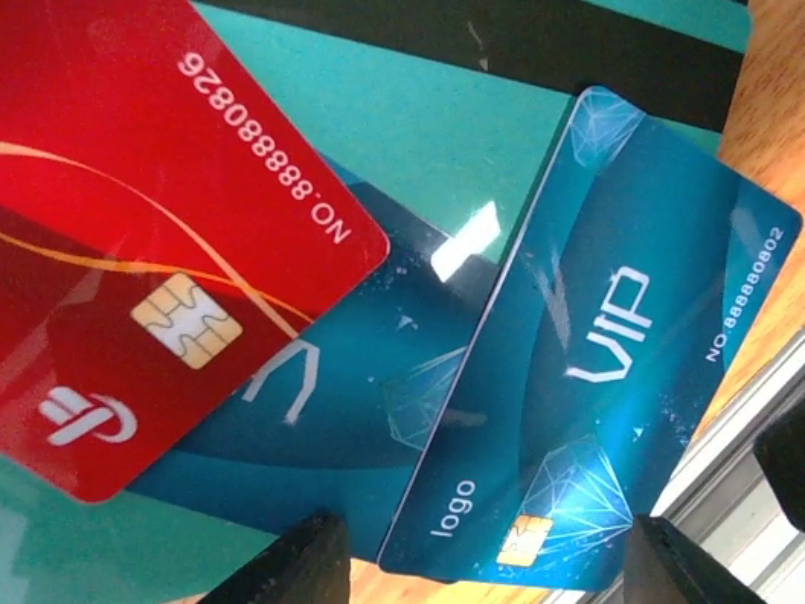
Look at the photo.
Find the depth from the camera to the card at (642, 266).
Around 0.10 m.
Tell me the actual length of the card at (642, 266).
Somewhere around 0.09 m.
